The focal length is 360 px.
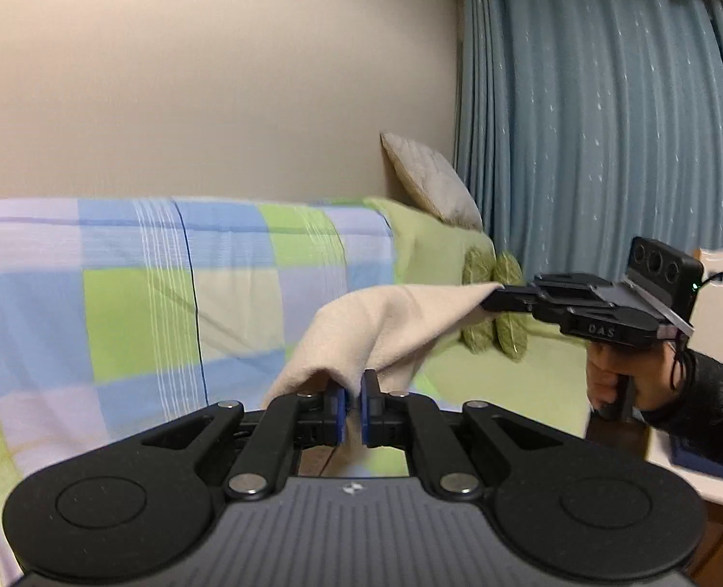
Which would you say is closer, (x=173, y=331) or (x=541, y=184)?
(x=173, y=331)

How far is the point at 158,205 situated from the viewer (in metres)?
0.475

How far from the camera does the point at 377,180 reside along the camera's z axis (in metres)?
1.269

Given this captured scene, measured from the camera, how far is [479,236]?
133.8 cm

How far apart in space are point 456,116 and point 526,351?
1.171 metres

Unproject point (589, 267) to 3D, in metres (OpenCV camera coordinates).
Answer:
(1.072, -0.124, 1.428)

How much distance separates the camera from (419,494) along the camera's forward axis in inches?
2.28

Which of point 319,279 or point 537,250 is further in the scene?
point 537,250

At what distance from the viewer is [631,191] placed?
4.003ft

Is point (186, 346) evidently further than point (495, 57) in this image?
No

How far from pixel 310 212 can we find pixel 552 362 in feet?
3.195

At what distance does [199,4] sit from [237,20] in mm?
125

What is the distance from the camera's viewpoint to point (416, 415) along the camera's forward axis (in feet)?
0.289

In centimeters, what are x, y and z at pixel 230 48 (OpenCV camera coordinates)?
(-33.6, -63.4, 71.8)

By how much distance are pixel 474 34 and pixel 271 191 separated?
1.420 meters

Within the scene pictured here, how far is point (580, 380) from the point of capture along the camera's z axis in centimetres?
100.0

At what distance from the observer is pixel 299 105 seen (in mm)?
939

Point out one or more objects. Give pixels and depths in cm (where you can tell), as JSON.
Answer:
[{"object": "green sofa", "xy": [514, 384], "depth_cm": 96.0}, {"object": "beige garment", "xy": [383, 327]}, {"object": "blue curtain", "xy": [596, 124], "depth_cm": 123.2}, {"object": "checked sheet", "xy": [138, 293], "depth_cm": 41.5}]
